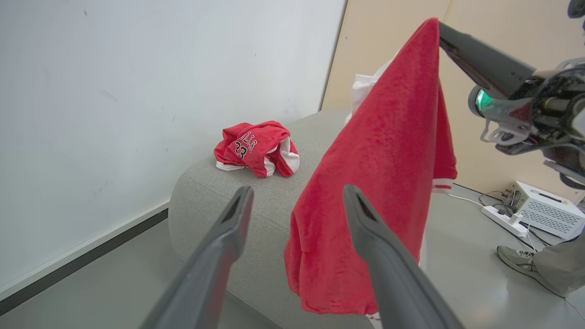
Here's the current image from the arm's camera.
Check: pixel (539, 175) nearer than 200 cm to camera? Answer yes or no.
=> yes
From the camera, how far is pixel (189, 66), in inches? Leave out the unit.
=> 25.4
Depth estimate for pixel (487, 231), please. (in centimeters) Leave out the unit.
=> 106.5
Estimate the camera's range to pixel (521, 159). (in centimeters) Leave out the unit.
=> 123.4
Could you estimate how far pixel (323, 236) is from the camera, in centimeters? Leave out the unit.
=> 23.2
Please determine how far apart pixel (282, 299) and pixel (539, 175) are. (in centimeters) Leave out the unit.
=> 168.4
